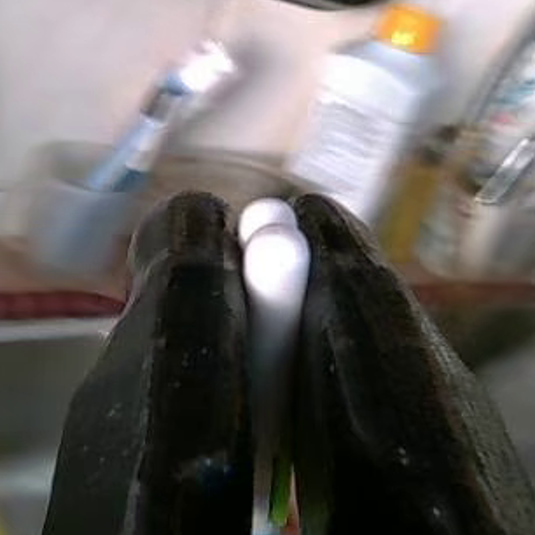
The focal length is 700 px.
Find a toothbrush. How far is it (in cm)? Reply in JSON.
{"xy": [189, 86], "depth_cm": 41.3}
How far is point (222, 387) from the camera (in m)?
0.06
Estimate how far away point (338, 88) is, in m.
0.49
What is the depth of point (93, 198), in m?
0.44
